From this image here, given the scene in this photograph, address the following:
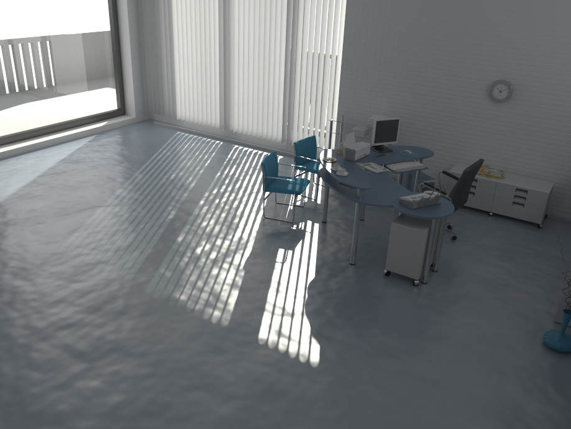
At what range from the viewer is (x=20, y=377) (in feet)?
13.3

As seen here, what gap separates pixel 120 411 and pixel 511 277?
4.04m

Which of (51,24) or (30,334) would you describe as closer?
(30,334)

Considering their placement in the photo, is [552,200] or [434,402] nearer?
[434,402]

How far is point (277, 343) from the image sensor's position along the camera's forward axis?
15.0 ft

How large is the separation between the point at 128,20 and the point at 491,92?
6346 mm

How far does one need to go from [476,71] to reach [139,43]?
6.09m

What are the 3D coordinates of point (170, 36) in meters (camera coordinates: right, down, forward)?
(-2.02, -3.12, 9.66)

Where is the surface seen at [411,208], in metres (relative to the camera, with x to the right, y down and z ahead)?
(1.22, -0.05, 5.30)

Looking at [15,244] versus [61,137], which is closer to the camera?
[15,244]

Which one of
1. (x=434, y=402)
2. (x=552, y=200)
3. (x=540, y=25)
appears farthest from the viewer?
(x=552, y=200)

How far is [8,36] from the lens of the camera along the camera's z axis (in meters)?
8.34

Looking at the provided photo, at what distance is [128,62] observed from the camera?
10.1 meters

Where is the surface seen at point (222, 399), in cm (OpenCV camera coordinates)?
(-45, 133, 394)

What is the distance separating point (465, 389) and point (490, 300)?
4.58 ft

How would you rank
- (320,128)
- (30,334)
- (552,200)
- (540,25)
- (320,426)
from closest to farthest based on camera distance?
(320,426)
(30,334)
(540,25)
(552,200)
(320,128)

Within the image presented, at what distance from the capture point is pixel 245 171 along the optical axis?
831 centimetres

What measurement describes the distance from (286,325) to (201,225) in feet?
7.18

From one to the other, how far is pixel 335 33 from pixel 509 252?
4.01m

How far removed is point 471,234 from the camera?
261 inches

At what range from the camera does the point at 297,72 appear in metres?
8.60

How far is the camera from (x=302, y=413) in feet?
12.6

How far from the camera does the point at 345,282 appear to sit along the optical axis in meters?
5.48
